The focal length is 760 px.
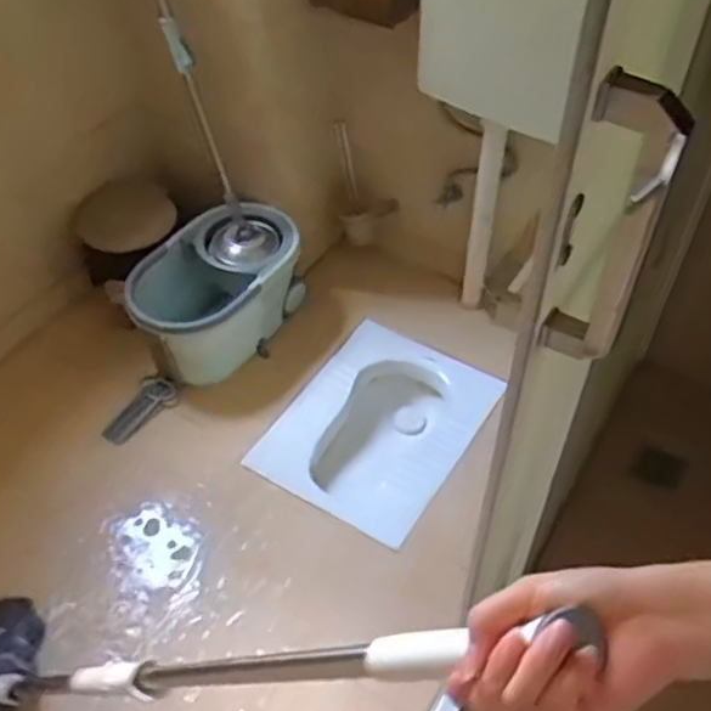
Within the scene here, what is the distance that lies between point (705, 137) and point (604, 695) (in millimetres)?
1055

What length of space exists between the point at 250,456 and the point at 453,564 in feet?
1.566

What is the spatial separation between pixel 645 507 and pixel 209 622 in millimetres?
988

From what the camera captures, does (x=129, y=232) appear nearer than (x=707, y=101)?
No

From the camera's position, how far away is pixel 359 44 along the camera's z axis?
1.588 meters

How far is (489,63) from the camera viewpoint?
1386 millimetres

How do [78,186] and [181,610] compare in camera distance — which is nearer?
[181,610]

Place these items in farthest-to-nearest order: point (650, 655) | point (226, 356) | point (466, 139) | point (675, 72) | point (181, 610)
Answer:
point (226, 356), point (466, 139), point (181, 610), point (675, 72), point (650, 655)

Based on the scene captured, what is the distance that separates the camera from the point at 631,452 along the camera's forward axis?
166.6 cm

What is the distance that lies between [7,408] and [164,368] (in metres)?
0.343

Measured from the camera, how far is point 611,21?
1.007 metres

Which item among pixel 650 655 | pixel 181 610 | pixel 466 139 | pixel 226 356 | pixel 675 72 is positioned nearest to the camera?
pixel 650 655

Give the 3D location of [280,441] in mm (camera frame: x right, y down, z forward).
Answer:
(-158, 186, 1654)

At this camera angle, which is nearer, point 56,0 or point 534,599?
point 534,599

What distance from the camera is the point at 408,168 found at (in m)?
1.734

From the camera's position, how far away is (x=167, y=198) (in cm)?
185.3

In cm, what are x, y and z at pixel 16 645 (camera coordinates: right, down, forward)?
(-58.1, 50.2, 136.1)

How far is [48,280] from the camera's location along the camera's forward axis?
180.4 cm

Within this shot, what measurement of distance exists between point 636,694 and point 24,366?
1.658 metres

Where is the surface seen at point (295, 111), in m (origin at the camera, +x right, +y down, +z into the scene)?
(-0.128, -0.543, 1.715)

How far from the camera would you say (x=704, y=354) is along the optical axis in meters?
1.555

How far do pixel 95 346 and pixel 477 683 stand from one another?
5.136ft

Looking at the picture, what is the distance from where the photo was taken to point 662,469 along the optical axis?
1.667 metres
